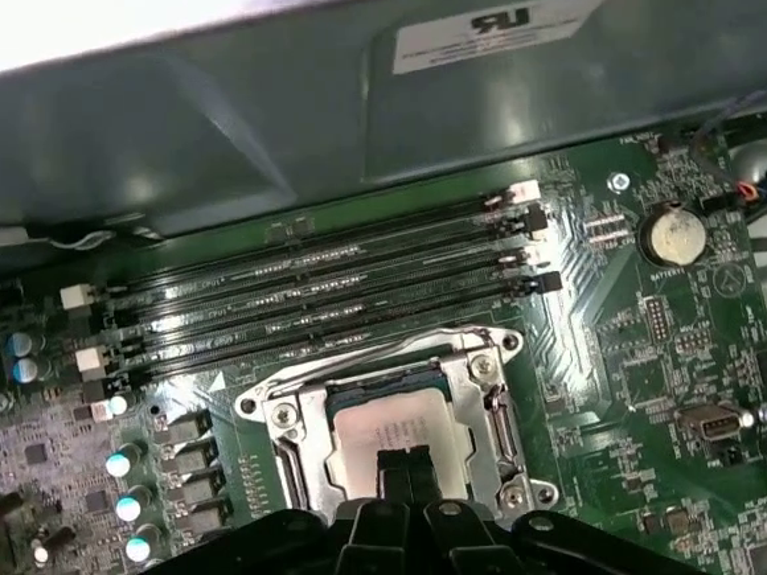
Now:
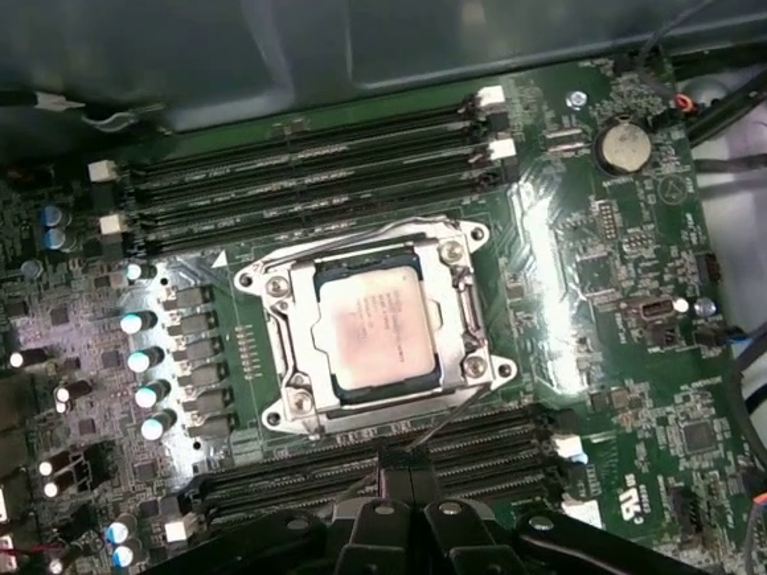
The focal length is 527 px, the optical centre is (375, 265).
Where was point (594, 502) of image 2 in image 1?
out of view
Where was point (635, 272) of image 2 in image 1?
[690, 377]
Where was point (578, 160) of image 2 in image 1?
[622, 251]
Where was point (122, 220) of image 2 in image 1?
[101, 352]
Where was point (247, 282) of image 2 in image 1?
[250, 407]
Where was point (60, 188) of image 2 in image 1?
[30, 306]
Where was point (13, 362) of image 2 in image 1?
out of view
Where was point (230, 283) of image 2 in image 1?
[231, 409]
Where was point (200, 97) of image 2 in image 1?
[187, 208]
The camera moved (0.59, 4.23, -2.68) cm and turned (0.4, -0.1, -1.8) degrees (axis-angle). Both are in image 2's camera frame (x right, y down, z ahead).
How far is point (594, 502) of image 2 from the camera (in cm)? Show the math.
Match in image 1: out of view, so can't triangulate
Depth by eye ≈ 21.2 cm
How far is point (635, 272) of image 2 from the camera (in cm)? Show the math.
Match in image 1: (690, 377)
Lens distortion: small
Corrected for the turn = (690, 377) rotated by (-0.4, 0.1, 1.8) degrees = (688, 391)
Disparity in y = 391 − 272 = 119 px
Pixels from centre = 391 − 265 = 126 px
Depth = (focal length × move down − pixels from centre × move ahead) / disparity = (527 × 4.23 − 126 × (-2.68)) / 119 = (2229.21 − (-337.68)) / 119 = 2566.89 / 119 = 21.6 cm
